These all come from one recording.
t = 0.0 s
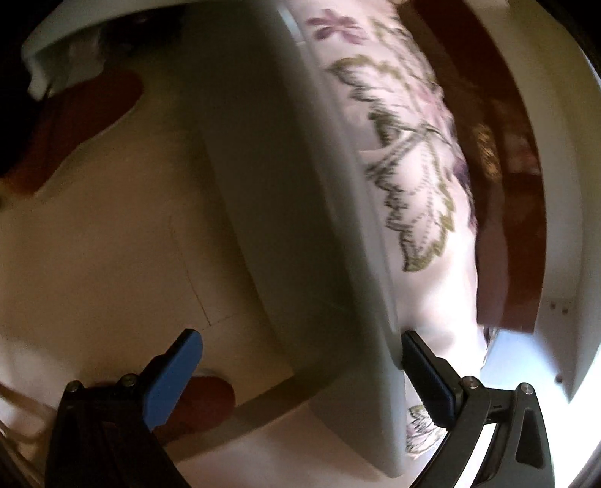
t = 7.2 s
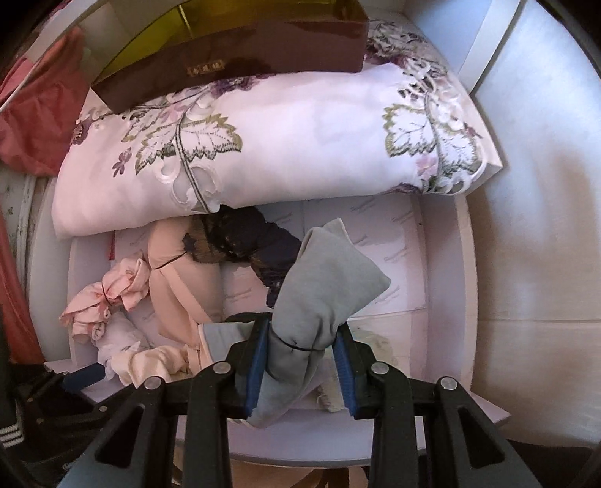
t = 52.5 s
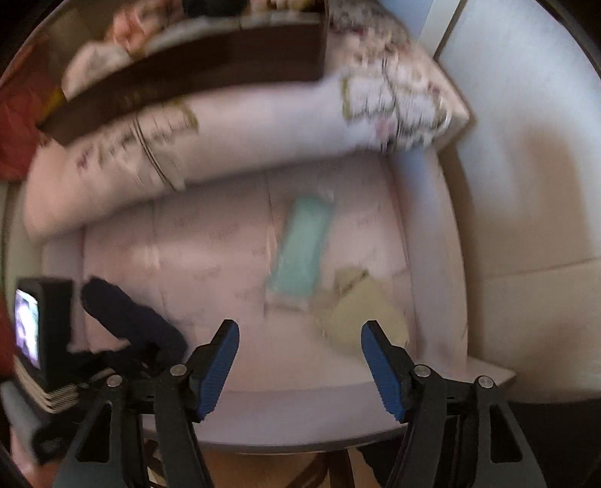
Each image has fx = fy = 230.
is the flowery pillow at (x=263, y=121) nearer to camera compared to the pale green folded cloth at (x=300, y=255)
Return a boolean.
True
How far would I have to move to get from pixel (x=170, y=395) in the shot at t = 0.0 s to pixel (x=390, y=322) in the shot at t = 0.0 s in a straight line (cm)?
Taking depth into account, pixel (x=170, y=395) in the shot at t = 0.0 s and pixel (x=390, y=322) in the shot at t = 0.0 s are 9.7 cm apart.
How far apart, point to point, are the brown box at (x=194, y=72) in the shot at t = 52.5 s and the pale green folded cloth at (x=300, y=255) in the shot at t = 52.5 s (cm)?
The Euclidean distance from the brown box at (x=194, y=72) in the shot at t = 52.5 s to the pale green folded cloth at (x=300, y=255) in the shot at t = 52.5 s measures 18.7 cm.
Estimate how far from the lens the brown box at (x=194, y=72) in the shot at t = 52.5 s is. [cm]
The z-distance from the camera to the brown box at (x=194, y=72) in the shot at t = 52.5 s is 12.2 cm.
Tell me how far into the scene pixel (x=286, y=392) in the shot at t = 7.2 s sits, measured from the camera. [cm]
The distance between the lens and pixel (x=286, y=392) in the shot at t = 7.2 s is 10.4 cm.
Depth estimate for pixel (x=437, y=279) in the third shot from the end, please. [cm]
The z-distance from the camera to pixel (x=437, y=279) in the third shot from the end is 9.8 cm.
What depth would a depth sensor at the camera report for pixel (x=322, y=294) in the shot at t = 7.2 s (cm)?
Seen from the camera, pixel (x=322, y=294) in the shot at t = 7.2 s lies at a depth of 10.0 cm.
